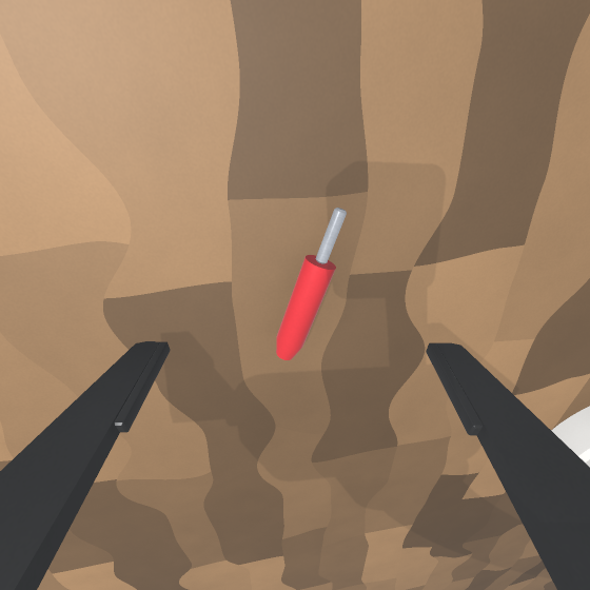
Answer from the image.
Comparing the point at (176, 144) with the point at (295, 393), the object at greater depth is the point at (295, 393).
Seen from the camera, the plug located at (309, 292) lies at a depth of 3.7 in.
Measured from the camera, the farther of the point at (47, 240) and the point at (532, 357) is the point at (532, 357).
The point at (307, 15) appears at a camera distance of 2.6 in.
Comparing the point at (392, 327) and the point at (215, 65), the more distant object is the point at (392, 327).
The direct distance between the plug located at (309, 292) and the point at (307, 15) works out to 2.8 in.
